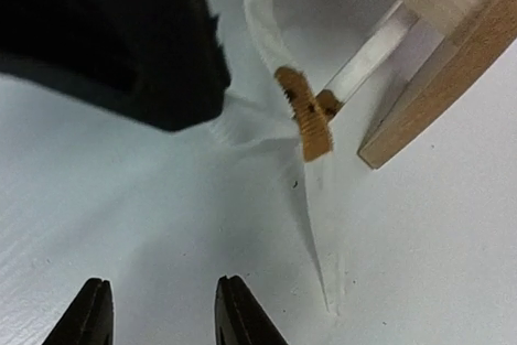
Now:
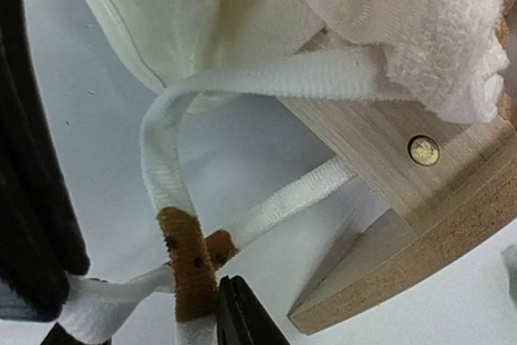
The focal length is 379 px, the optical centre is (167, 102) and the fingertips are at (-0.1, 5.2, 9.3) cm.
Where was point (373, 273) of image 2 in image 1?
[431, 85]
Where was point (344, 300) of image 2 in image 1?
[408, 119]
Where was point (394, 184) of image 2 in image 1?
[436, 9]
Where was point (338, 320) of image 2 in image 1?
[405, 143]
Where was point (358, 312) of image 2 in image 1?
[422, 129]
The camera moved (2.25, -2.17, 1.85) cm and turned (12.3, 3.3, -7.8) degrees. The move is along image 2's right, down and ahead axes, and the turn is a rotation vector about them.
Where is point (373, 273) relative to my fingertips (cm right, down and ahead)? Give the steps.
Same point in image 1: (431, 85)
Lens distortion: too large to triangulate
Estimated depth ≈ 9.6 cm
Right of the camera ≈ 6.3 cm
Down from the camera ≈ 5.2 cm
From the fingertips = (right, down, depth) - fingertips = (6.3, 5.2, 9.6) - (-0.1, 5.2, 9.3) = (6.4, 0.0, 0.3) cm
Is that point where the fingertips would close? no
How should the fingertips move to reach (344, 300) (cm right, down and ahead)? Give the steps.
Same point in image 1: (408, 119)
Lens distortion: too large to triangulate
Estimated depth ≈ 10.9 cm
Right of the camera ≈ 6.1 cm
Down from the camera ≈ 6.9 cm
From the fingertips = (right, down, depth) - fingertips = (6.1, 6.9, 10.9) - (-0.1, 5.2, 9.3) = (6.2, 1.7, 1.6) cm
Is that point where the fingertips would close? no
